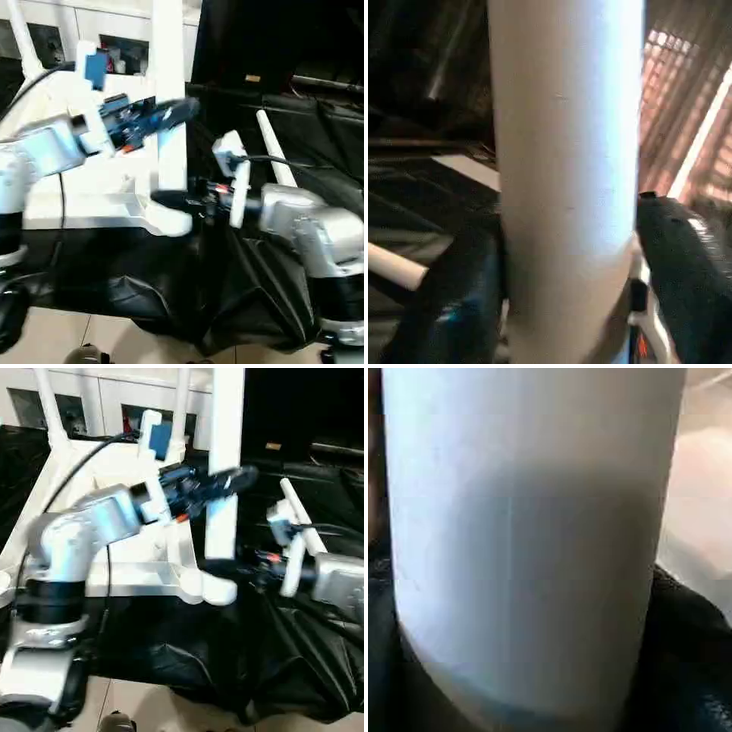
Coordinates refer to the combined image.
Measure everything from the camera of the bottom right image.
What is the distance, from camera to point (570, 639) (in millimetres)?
70

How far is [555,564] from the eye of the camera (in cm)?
6.5

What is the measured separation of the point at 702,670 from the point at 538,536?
31 millimetres

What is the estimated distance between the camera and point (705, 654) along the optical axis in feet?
0.252

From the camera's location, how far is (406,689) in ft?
0.255

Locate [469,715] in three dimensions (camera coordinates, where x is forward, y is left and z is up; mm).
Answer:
(74, 12, -24)

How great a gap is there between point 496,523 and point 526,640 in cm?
1.7

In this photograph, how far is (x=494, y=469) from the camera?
6.0cm

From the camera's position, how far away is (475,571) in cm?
6.5

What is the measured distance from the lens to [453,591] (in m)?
0.067

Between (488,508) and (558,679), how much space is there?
1.06 inches

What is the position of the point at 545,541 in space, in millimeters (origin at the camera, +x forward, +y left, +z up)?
(64, 1, 1)

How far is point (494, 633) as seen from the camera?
0.068m
